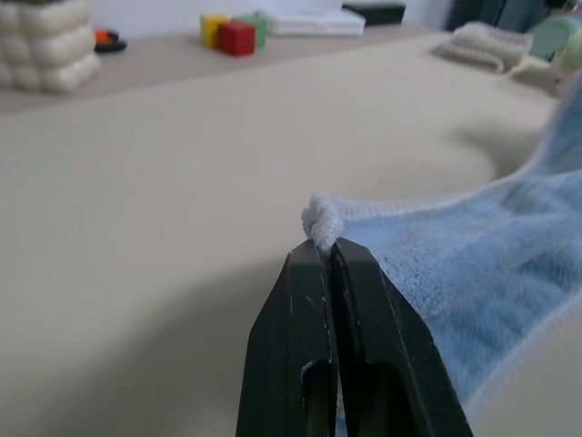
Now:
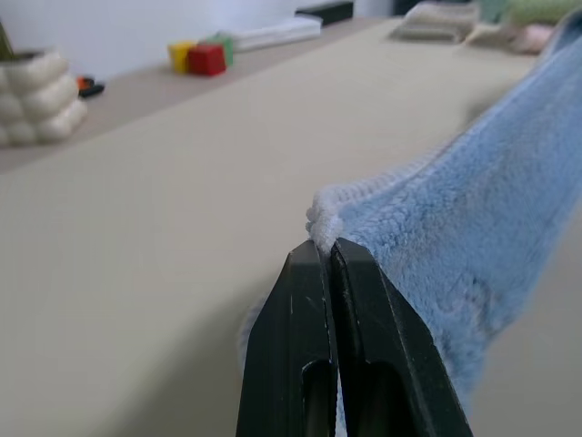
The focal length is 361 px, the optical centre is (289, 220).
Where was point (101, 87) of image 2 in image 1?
[122, 46]
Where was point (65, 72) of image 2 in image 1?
[84, 23]
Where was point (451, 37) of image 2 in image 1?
[495, 66]
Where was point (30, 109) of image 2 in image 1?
[38, 55]
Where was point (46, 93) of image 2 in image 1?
[59, 41]
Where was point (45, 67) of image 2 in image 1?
[61, 15]
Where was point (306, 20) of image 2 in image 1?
[349, 16]
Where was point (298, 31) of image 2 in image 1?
[339, 26]
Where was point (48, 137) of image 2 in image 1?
[53, 87]
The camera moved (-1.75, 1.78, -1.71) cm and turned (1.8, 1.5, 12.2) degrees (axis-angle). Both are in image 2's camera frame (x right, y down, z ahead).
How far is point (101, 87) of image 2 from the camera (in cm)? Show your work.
Same point in image 1: (122, 46)
Lens distortion: small
Without the rotation = (122, 46) rotated by (-1.8, -1.5, -12.2) degrees = (81, 97)
Shift in x = 81 − 101 = -20 px
Pixels from centre = 81 − 289 = -208 px
Depth = (focal length × move right − pixels from centre × move ahead) ÷ shift = (361 × (-1.75) − (-208) × (-1.71)) ÷ (-20) = (-631.75 − 355.68) ÷ (-20) = -987.43 ÷ (-20) = 49.4 cm
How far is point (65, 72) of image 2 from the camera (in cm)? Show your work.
Same point in image 1: (84, 23)
Lens distortion: small
Without the rotation = (84, 23) rotated by (-1.8, -1.5, -12.2) degrees = (38, 83)
Shift in x = 38 − 65 = -27 px
Pixels from centre = 38 − 289 = -251 px
Depth = (focal length × move right − pixels from centre × move ahead) ÷ shift = (361 × (-1.75) − (-251) × (-1.71)) ÷ (-27) = (-631.75 − 429.21) ÷ (-27) = -1060.96 ÷ (-27) = 39.3 cm
